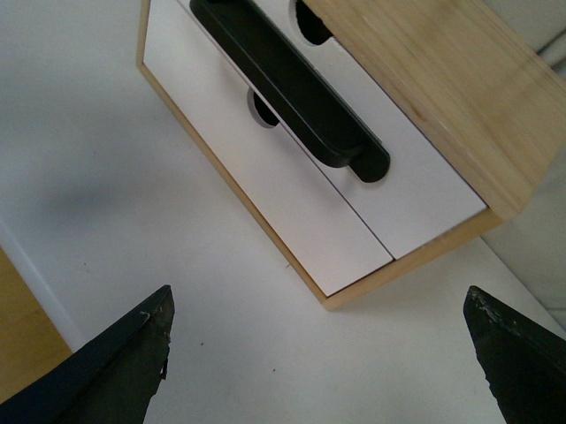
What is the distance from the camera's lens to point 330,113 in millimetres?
225

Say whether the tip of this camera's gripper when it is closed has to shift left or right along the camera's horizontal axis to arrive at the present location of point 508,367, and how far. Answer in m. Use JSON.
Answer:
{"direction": "right", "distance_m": 0.046}

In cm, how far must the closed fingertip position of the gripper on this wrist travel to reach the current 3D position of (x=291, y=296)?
24.5

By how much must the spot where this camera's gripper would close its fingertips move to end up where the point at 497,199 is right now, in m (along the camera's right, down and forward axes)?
(0.109, -0.032, 0.091)

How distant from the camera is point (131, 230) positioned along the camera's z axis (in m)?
0.31

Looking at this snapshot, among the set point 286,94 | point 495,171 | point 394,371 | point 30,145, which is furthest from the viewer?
point 394,371

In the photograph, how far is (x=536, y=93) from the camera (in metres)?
0.30

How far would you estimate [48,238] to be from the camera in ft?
0.92

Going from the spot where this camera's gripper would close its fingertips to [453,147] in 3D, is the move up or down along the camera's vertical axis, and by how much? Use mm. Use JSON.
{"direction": "up", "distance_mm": 61}

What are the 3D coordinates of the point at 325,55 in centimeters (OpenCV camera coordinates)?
(2.7, -10.4, 22.6)

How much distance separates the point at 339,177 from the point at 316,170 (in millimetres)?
22

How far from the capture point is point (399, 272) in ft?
0.85

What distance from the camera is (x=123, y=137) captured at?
13.76 inches

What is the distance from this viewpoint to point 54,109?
33.6 centimetres

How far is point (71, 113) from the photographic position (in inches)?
13.40

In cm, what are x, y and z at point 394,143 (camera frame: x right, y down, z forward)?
(6.9, -4.5, 21.8)

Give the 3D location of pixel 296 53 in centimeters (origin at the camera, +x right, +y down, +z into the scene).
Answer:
(0.9, -11.0, 23.7)

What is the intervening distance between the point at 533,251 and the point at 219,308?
43.2cm

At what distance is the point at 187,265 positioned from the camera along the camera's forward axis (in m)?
0.31

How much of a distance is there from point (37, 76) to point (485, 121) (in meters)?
0.40

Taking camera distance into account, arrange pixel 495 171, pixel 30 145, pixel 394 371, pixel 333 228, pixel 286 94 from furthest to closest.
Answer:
pixel 394 371, pixel 30 145, pixel 333 228, pixel 286 94, pixel 495 171

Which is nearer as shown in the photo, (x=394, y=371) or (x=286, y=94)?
(x=286, y=94)

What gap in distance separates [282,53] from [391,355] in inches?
11.82

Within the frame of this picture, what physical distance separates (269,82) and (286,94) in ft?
0.04

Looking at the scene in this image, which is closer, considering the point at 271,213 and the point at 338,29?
the point at 338,29

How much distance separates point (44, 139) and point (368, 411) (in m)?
0.39
